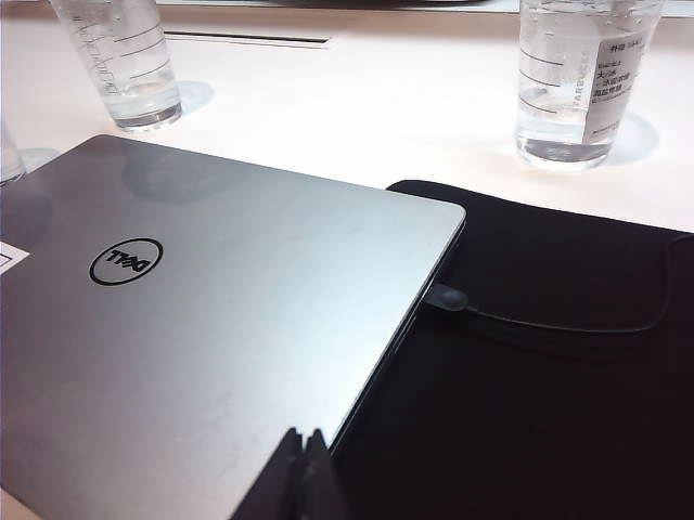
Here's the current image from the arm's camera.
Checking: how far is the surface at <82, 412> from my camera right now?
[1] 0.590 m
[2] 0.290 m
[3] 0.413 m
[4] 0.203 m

[4] 0.203 m

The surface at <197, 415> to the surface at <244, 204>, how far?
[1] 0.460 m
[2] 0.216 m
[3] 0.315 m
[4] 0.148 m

[4] 0.148 m

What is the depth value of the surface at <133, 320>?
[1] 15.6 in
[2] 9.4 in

[2] 9.4 in

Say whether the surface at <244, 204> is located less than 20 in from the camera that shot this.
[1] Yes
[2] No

[1] Yes

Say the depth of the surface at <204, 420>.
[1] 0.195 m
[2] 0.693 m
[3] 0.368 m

[1] 0.195 m

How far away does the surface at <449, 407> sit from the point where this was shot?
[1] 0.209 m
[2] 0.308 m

[1] 0.209 m

